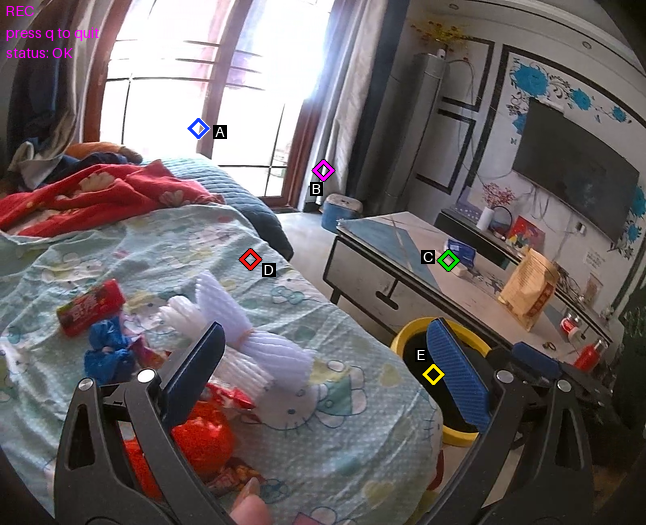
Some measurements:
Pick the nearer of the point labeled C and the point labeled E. Between the point labeled C and the point labeled E, the lens is nearest to the point labeled E.
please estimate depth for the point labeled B The point labeled B appears at a camera distance of 191 cm.
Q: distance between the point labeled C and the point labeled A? The actual distance between the point labeled C and the point labeled A is close to 163 cm.
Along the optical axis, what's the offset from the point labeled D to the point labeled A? How much farther the point labeled A is than the point labeled D from the camera: 95 cm.
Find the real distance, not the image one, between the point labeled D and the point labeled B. Straight-line distance, the point labeled D to the point labeled B: 169 cm.
